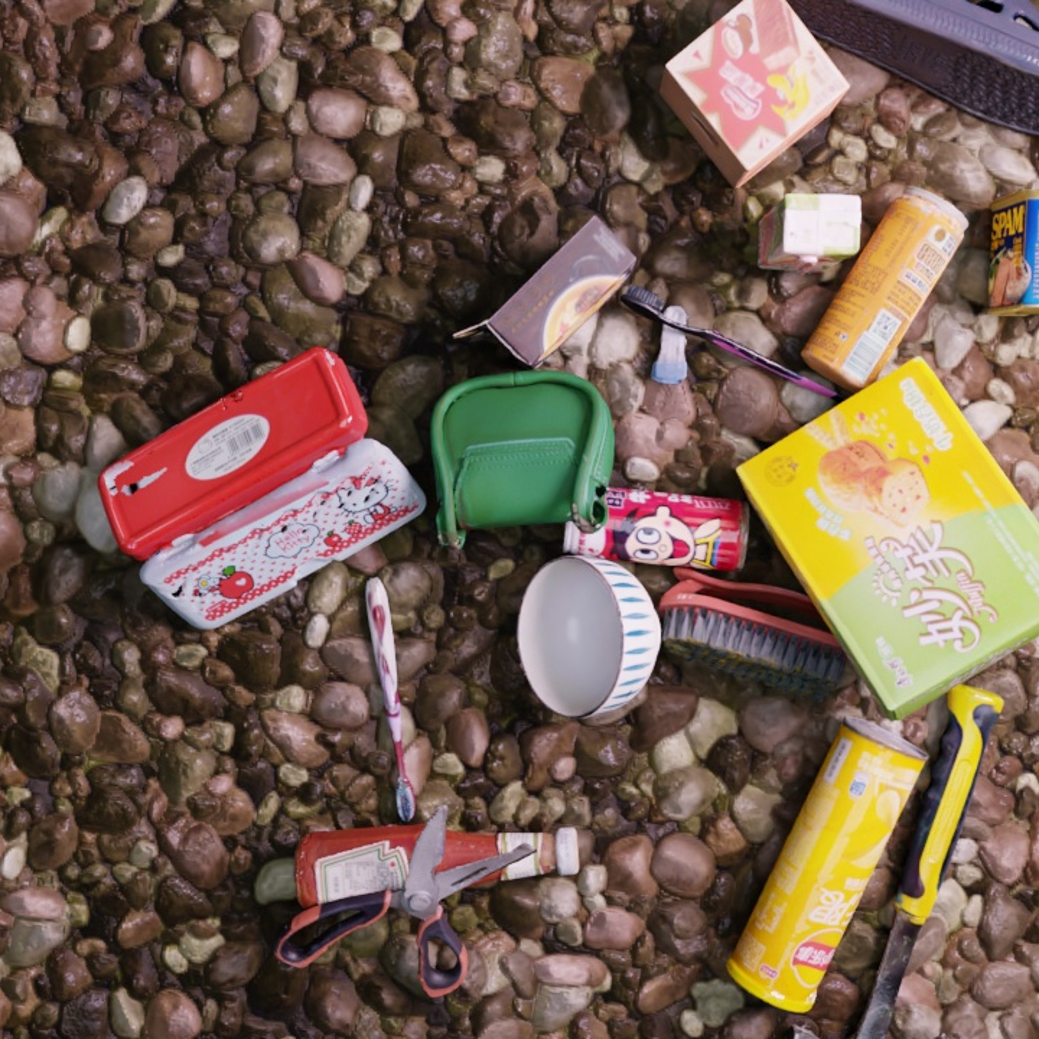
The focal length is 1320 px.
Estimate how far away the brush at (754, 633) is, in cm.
98.7
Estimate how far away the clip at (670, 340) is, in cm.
98.2
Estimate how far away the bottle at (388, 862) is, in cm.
98.4
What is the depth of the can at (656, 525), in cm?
97.5
